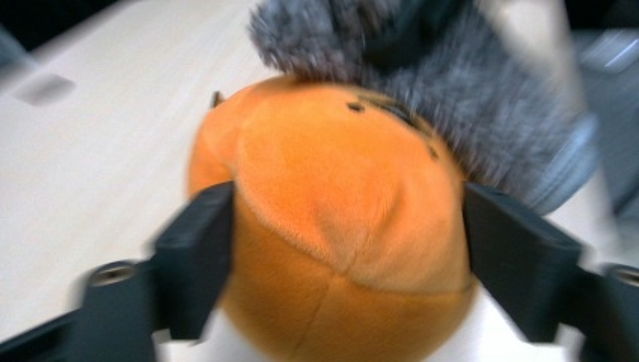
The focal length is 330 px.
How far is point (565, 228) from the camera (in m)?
0.18
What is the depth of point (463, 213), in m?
0.09
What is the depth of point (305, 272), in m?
0.07
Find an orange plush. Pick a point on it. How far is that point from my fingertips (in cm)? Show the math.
Where the fingertips would meet: pixel (347, 202), depth: about 11.4 cm
Orange plush: pixel (351, 285), depth: about 7.4 cm
Ahead = object depth - fingertip depth = 7.4 - 11.4 = -4.0 cm
Right of the fingertips: about -0.2 cm
Down from the fingertips: about 1.6 cm
Distance = sqrt(ahead^2 + right^2 + down^2) = sqrt((-4.0)^2 + (-0.2)^2 + 1.6^2) = 4.3 cm
